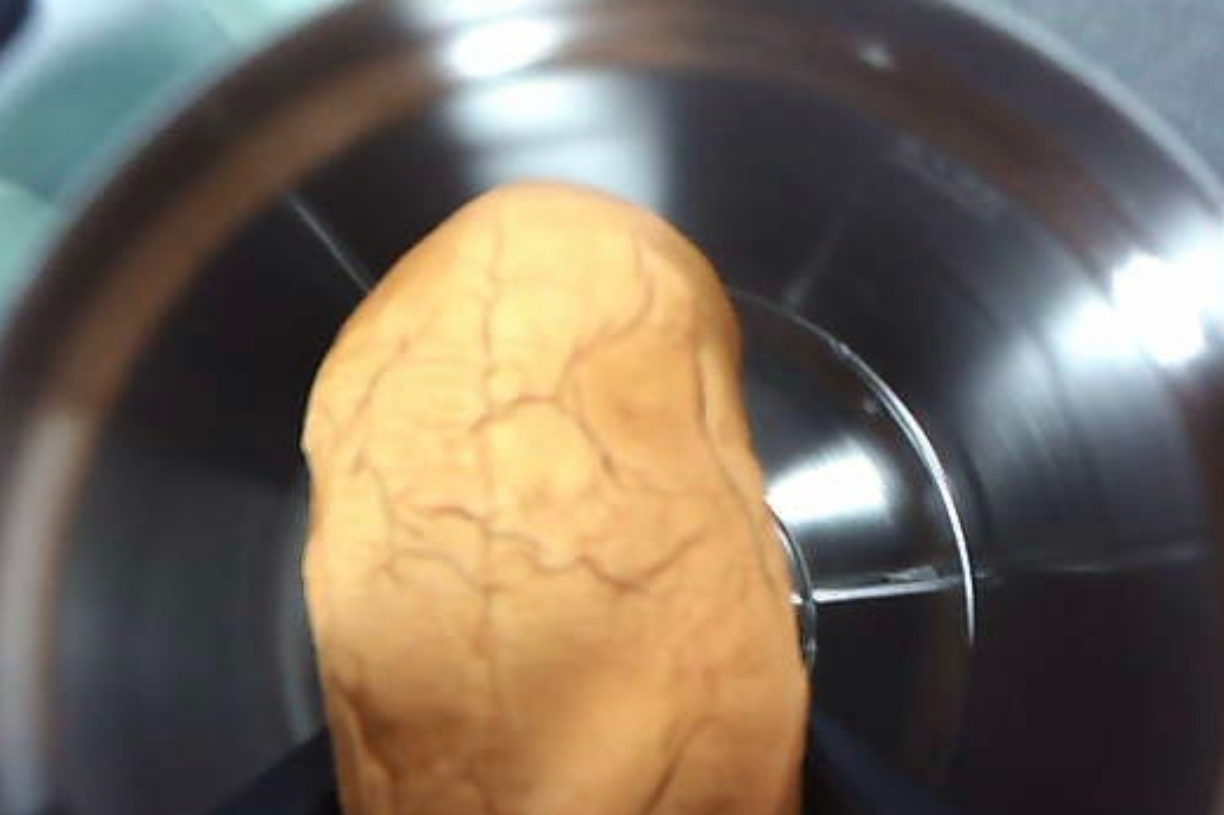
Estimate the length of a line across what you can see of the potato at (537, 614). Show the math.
Real size ~ 4.7 cm
Edge pixels: (317, 652), (790, 571)
Size in the image = sqrt((790 - 317)**2 + (652 - 571)**2) = 480 px
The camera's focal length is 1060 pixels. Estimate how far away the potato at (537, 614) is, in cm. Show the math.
Distance from the camera = focal length * real size / size in the image = 1060 * 4.7 / 480 = 10.4 cm
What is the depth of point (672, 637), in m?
0.097
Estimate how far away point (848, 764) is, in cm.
10.2
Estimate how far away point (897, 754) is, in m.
0.171
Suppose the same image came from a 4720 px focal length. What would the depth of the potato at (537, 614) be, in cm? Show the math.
Distance from the camera = focal length * real size / size in the image = 4720 * 4.7 / 480 = 46.2 cm
